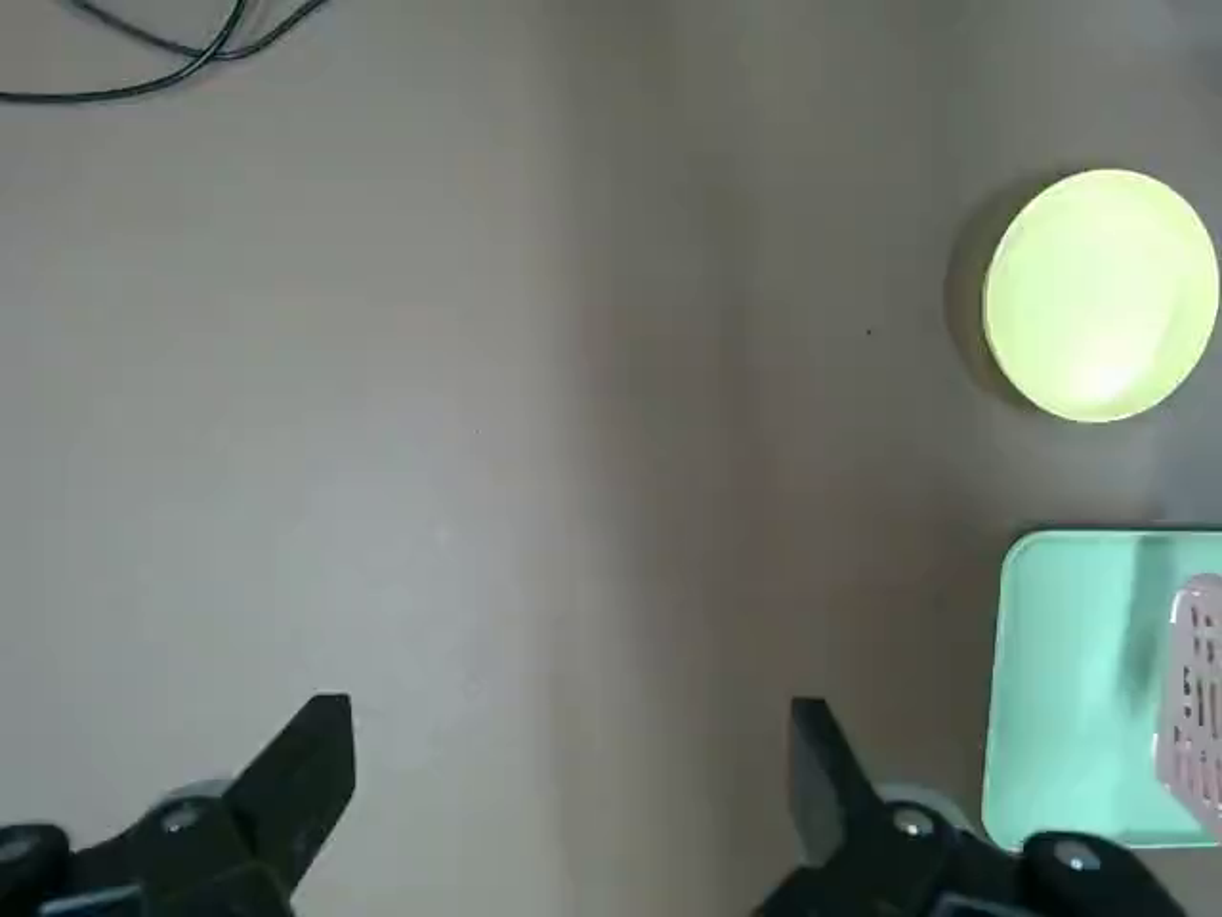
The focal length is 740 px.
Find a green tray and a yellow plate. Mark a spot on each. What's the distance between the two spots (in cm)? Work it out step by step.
Green tray: pixel (1083, 612), depth ≈ 58.9 cm
Yellow plate: pixel (1100, 285), depth ≈ 56.3 cm
Difference in the image plane ≈ 25.6 cm
Depth difference = 58.9 − 56.3 = 2.6 cm
Distance = √(difference in the image plane² + depth difference²) = √(25.6² + 2.6²) = 25.7 cm
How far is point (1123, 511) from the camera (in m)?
0.587
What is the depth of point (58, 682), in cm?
53.1
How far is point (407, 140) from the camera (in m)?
0.514
